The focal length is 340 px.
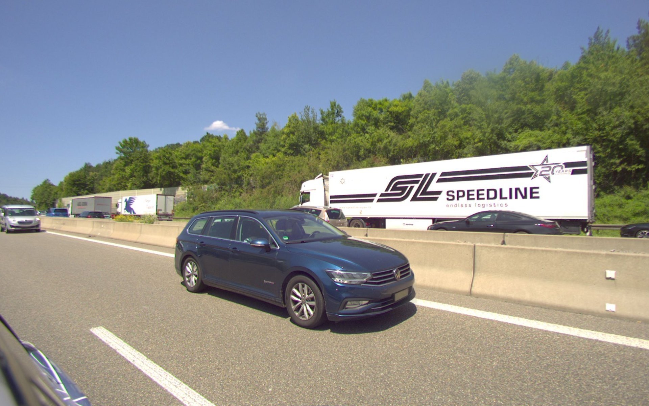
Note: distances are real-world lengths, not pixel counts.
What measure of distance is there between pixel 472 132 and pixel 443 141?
12.1 ft

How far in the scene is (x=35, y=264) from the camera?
9387 mm

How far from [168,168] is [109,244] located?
200 ft

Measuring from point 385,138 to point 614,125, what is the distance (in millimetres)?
23065

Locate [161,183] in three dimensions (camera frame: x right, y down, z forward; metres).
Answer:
(-33.38, -3.73, 71.02)

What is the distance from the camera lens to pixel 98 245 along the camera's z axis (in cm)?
1462

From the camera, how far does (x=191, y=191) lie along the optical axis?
2575 inches

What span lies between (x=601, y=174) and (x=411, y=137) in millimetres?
24975

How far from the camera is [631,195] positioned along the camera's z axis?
1262 cm

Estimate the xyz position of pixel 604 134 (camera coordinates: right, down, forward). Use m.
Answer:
(21.54, -4.91, 25.46)

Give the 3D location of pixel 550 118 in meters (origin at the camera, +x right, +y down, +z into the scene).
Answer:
(20.77, -7.23, 30.33)

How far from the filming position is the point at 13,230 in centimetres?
2224

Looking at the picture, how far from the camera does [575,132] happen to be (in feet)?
93.2

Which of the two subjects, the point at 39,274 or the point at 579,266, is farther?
the point at 39,274

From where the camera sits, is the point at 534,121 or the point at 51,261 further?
the point at 534,121

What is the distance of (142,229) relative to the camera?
1476 centimetres

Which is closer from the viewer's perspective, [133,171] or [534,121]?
[534,121]

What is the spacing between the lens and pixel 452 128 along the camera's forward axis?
37016 millimetres

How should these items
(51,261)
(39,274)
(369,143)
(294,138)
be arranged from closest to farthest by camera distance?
1. (39,274)
2. (51,261)
3. (369,143)
4. (294,138)

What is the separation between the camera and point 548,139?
90.1 ft

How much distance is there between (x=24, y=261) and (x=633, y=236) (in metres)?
14.7

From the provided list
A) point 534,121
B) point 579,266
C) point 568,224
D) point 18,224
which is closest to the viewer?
point 579,266

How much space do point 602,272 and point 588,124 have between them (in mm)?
30050
